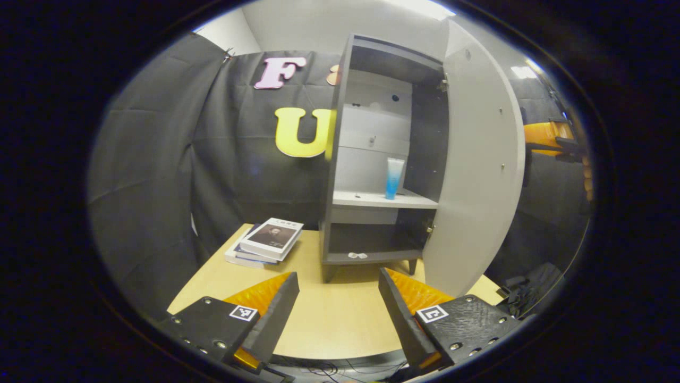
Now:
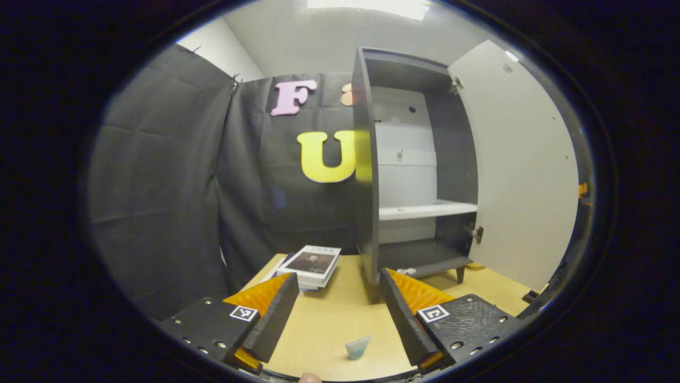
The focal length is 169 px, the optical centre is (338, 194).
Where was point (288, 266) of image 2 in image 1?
[250, 238]
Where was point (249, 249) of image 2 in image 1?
[219, 218]
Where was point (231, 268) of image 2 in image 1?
[201, 237]
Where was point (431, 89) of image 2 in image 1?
[420, 81]
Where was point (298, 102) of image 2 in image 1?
[283, 77]
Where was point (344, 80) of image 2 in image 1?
[334, 61]
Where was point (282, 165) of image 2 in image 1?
[257, 137]
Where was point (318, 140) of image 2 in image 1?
[296, 115]
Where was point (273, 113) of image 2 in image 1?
[256, 86]
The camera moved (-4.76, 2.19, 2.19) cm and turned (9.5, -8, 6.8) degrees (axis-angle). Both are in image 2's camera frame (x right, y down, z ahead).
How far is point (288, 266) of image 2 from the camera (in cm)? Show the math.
In image 1: (250, 238)
Lens distortion: too large to triangulate
Depth by eye ≈ 51.3 cm
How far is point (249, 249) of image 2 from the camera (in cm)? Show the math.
In image 1: (219, 218)
Lens distortion: too large to triangulate
Depth by eye ≈ 80.2 cm
